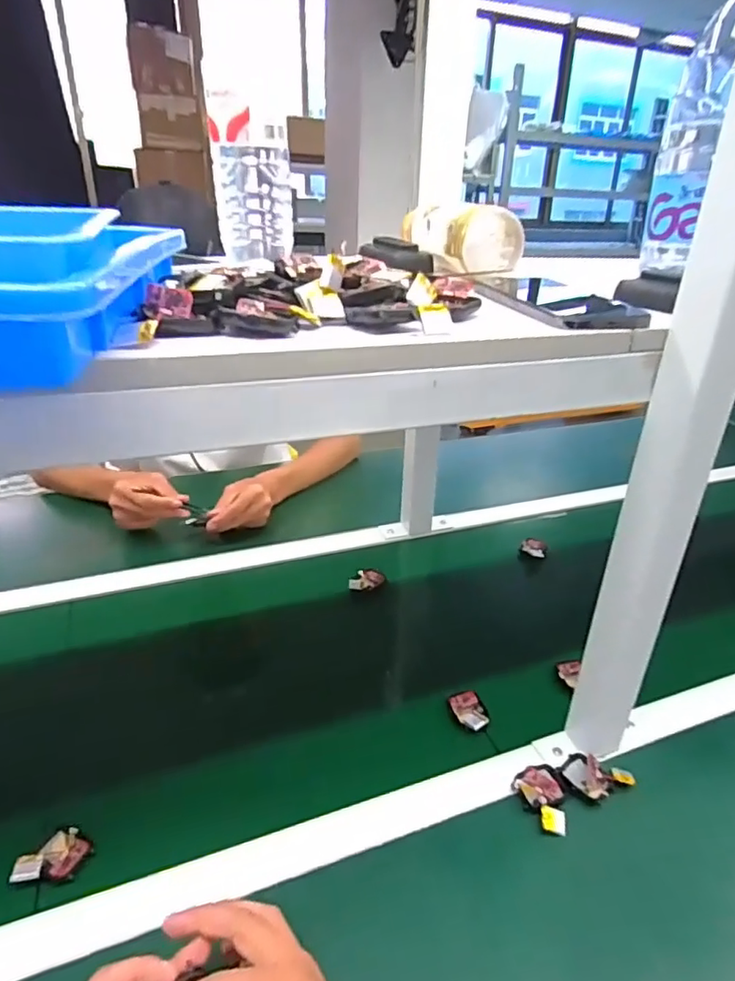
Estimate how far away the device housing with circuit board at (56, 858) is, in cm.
47.2
